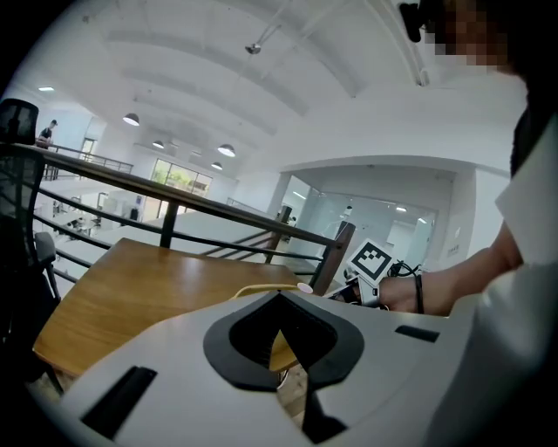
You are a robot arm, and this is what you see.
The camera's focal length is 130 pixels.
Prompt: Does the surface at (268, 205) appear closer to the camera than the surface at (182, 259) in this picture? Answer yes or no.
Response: no

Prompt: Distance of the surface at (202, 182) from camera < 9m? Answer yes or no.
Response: yes

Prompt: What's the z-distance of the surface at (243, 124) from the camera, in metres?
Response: about 3.71m

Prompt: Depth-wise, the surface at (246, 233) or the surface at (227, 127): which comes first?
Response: the surface at (246, 233)

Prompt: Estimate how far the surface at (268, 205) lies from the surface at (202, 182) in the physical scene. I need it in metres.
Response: about 4.61m

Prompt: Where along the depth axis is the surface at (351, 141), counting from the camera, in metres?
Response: about 1.56m

